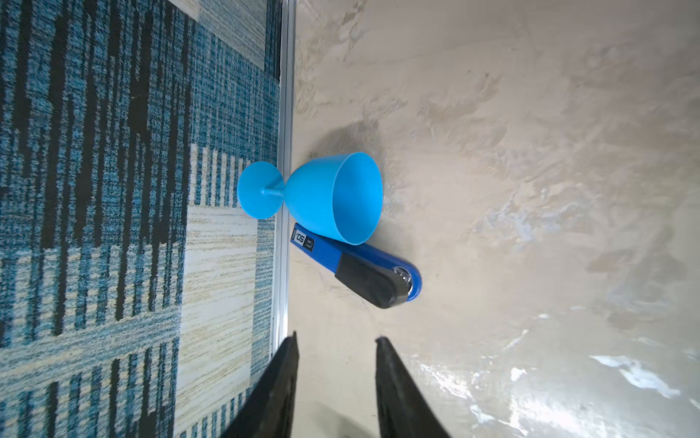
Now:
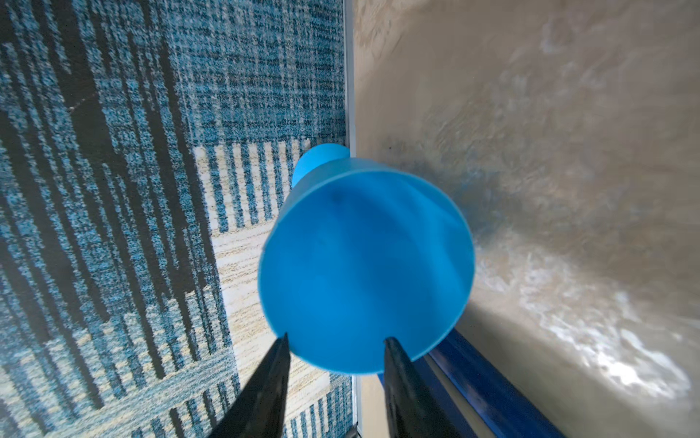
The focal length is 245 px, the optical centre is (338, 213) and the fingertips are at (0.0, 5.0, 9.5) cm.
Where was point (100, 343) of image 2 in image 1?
[85, 265]
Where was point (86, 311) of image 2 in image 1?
[86, 232]
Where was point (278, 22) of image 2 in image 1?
[247, 96]
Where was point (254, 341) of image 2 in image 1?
[198, 307]
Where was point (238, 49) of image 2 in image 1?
[226, 101]
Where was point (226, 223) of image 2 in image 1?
[199, 198]
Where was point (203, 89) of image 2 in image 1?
[204, 114]
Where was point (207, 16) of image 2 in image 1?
[214, 81]
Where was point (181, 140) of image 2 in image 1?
[185, 136]
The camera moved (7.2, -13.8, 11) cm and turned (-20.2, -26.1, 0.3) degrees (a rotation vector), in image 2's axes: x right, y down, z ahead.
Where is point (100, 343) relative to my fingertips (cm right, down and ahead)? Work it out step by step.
Same point in image 1: (85, 265)
Lens distortion: small
Without the rotation = (85, 265) rotated by (20.2, 26.1, -0.3) degrees = (251, 175)
Shift in y = 175 - 343 = -168 px
Pixels from centre = 175 - 213 = -38 px
Depth = (focal length * move down - pixels from centre * move ahead) / shift = (245 * (-13.8) - (-38) * 11) / (-168) = (-3381 - (-418)) / (-168) = -2963 / (-168) = 17.6 cm
Right of the camera: about -17.1 cm
Down from the camera: about 8.8 cm
Offset = (right, down, depth) - fingertips = (-17.1, 8.8, 17.6) - (0.0, 5.0, 9.5) = (-17.1, 3.8, 8.1) cm
Is that point where the fingertips would close? no
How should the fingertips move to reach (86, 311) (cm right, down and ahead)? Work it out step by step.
Same point in image 1: (86, 232)
Lens distortion: small
Without the rotation = (86, 232) rotated by (20.2, 26.1, -0.3) degrees = (247, 150)
Shift in x = 247 - 86 = 161 px
Pixels from centre = 247 - 338 = -91 px
Depth = (focal length * move right - pixels from centre * move ahead) / shift = (245 * 7.2 - (-91) * 11) / 161 = (1764 - (-1001)) / 161 = 2765 / 161 = 17.2 cm
Right of the camera: about -17.7 cm
Down from the camera: about 6.4 cm
Offset = (right, down, depth) - fingertips = (-17.7, 6.4, 17.2) - (0.0, 5.0, 9.5) = (-17.7, 1.4, 7.7) cm
Is that point where the fingertips would close? no
